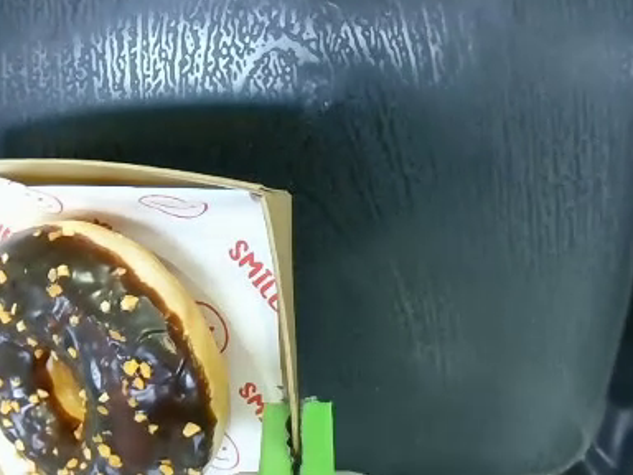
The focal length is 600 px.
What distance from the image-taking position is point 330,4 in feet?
0.601

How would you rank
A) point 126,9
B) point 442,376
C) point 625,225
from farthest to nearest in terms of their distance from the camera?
1. point 442,376
2. point 625,225
3. point 126,9

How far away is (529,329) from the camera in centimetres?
22.6

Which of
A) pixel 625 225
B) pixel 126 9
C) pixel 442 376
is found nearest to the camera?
pixel 126 9

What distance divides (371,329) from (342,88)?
90 mm

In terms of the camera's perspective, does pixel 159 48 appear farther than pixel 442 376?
No

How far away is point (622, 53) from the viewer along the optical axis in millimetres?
187

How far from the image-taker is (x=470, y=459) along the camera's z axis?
249mm

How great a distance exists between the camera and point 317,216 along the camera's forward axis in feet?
0.684

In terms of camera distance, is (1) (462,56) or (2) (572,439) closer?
(1) (462,56)

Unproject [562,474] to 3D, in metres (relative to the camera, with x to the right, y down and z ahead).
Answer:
(0.118, 0.110, 0.252)

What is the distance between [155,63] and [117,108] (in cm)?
2.0

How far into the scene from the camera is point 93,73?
0.190 meters

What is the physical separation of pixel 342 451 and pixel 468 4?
0.184m

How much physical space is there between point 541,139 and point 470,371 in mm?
96

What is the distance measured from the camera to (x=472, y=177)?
0.668 ft

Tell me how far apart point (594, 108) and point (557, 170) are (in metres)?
0.026

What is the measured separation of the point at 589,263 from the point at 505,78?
7.9cm

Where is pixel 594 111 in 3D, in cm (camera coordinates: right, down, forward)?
(9.9, -4.6, 19.5)

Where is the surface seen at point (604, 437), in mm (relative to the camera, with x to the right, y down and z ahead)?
(132, 89, 241)

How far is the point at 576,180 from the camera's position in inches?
8.03

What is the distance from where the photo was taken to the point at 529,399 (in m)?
0.238
